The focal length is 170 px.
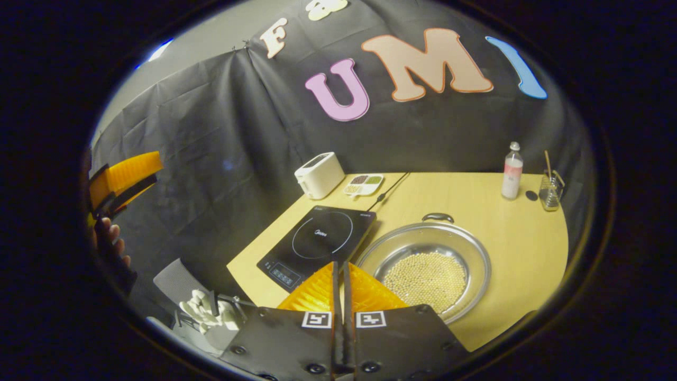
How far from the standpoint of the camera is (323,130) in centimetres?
73.8

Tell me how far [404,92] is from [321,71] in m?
0.355

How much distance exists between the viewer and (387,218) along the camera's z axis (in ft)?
1.656

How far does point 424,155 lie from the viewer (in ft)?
1.968

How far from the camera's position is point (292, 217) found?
64.9cm

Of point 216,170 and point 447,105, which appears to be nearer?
point 447,105

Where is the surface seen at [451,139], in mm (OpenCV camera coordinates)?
(406, -227, 485)

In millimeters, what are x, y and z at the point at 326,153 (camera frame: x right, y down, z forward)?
(-65, -230, 813)

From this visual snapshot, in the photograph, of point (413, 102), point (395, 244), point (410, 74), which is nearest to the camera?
point (395, 244)

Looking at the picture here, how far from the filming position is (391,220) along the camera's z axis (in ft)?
1.606

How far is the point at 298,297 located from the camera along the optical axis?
0.082 meters

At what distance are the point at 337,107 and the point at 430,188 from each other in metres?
0.529

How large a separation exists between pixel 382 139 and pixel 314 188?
1.189 feet

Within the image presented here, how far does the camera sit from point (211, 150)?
77.7 centimetres

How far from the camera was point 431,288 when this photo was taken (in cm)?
25.6

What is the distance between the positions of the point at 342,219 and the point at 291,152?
57.1 centimetres

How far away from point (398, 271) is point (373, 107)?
625 mm

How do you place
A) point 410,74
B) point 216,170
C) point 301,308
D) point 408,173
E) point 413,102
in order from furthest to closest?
point 216,170 > point 408,173 > point 413,102 > point 410,74 > point 301,308

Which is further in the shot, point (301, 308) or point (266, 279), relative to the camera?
point (266, 279)

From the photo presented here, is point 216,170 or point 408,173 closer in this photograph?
point 408,173

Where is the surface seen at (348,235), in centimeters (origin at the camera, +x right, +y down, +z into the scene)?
(2.4, 11.9, 42.3)

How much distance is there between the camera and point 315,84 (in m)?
0.569

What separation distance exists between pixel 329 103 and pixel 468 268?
2.604 ft
